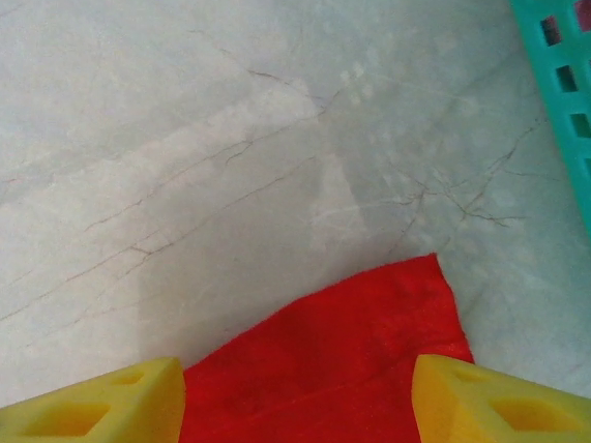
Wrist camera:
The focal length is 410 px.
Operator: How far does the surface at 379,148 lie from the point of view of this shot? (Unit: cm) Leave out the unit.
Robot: 10.6
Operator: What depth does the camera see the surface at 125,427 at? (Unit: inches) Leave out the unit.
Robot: 2.5
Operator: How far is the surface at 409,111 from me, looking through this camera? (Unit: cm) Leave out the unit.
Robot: 10.5
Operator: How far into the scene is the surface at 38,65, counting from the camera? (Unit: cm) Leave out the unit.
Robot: 9.7
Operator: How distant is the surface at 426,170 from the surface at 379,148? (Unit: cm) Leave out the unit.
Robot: 1.4
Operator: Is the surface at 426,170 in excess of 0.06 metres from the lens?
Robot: Yep
